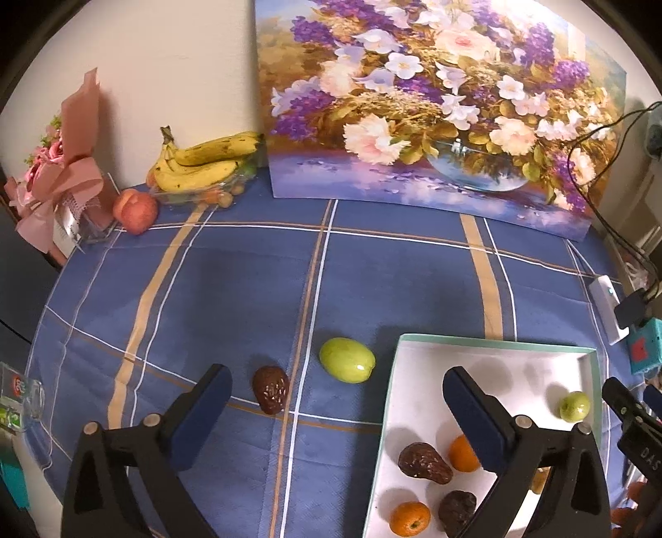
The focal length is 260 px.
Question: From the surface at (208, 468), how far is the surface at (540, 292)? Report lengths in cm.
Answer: Straight line: 44.5 cm.

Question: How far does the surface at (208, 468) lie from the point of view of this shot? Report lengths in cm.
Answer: Looks like 18.1 cm.

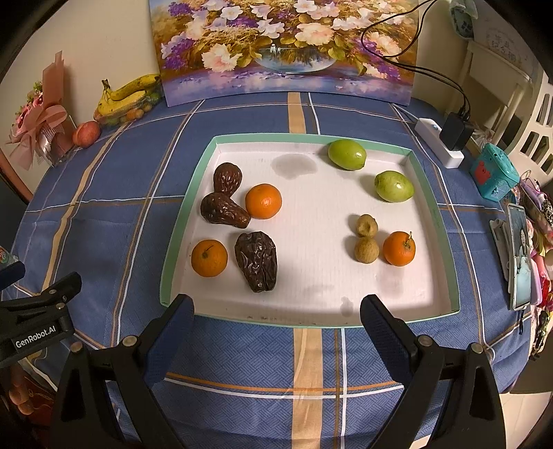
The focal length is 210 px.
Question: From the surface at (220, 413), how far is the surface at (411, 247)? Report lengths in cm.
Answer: Straight line: 23.7 cm.

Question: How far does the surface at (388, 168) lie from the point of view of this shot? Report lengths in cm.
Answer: Looks like 26.1 cm.

